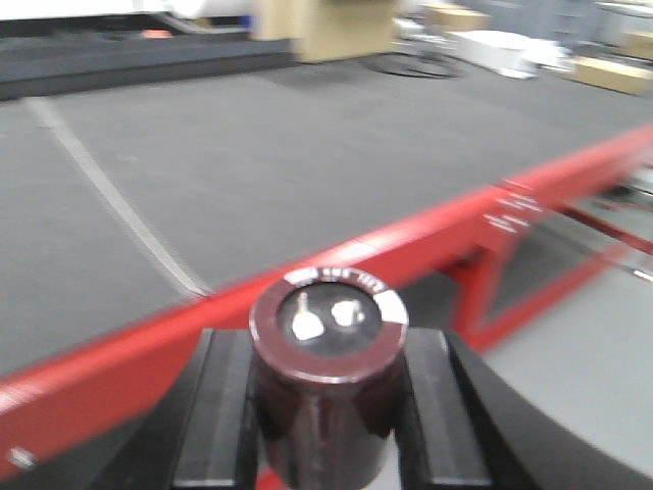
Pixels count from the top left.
Prompt: Let me check the distance from the spot at (402, 219) to the cylindrical capacitor at (329, 320). Answer in cm. Just the number.
Response: 73.9

Prompt: From where this photo was taken, how far away is the cylindrical capacitor at (329, 320)? Answer in cm. Just the number.
Response: 10.0

Prompt: Can you estimate how far the spot at (398, 431) is from the spot at (336, 190)? Answer in cm. Just the number.
Response: 75.1

Prompt: what is distance of the spot at (402, 219) to the camera
Answer in cm. Just the number.
Response: 82.8

Prompt: Please report the distance between the lens and the spot at (249, 466). Answer in cm. Just the number.
Response: 8.4

